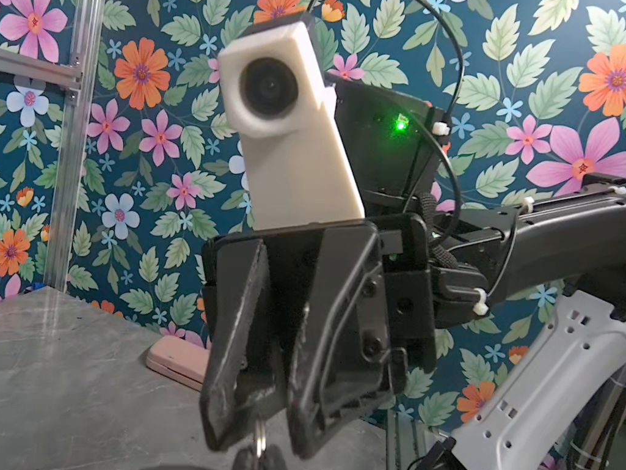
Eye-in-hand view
Compared with point (54,323), is point (388,330) closer to the camera? Yes or no?
Answer:
yes
In this image, is point (114,27) over 57 inches away from the camera? Yes or no?
Answer:
no
Point (114,27) and point (178,378): distance in inches?
Answer:
24.3
Tell me the distance from the camera to point (436,150). Give it in inches.
Answer:
10.4
